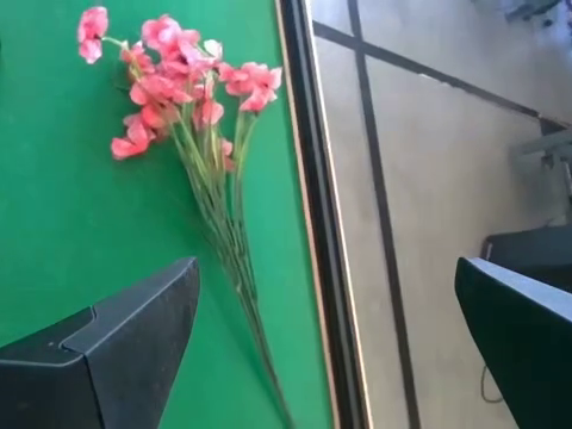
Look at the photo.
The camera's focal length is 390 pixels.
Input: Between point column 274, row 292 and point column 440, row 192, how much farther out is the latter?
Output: My estimate is 1656 mm.
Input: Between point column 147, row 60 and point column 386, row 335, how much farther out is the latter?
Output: My estimate is 1313 mm.
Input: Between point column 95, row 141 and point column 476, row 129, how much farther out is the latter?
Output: My estimate is 2053 mm.
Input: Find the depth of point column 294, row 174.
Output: Somewhere near 377 mm.
